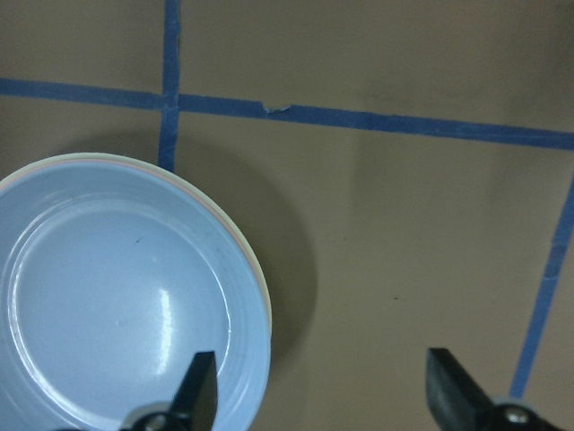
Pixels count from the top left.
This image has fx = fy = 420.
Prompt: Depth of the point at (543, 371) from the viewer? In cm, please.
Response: 27.8

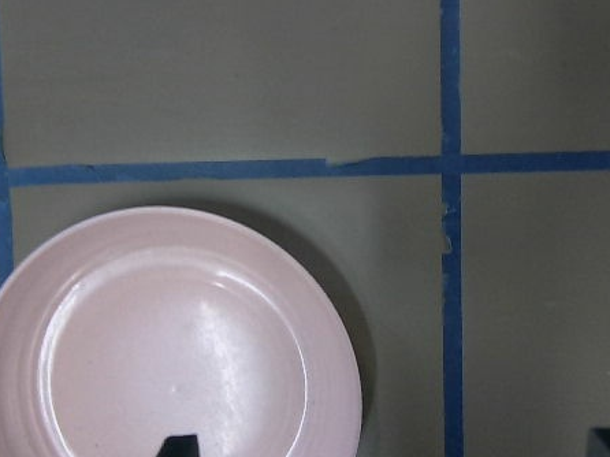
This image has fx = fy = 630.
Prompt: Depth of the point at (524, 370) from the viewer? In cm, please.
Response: 32.0

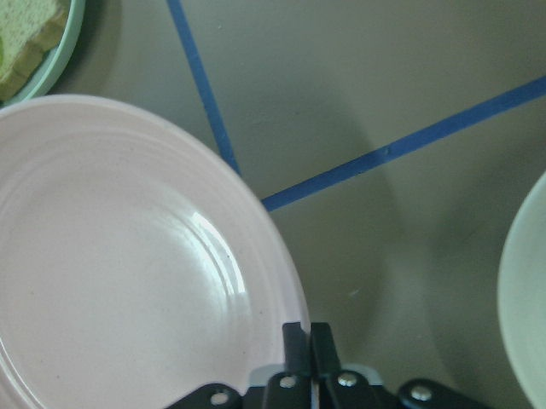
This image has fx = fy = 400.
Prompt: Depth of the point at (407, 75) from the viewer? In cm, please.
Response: 24.1

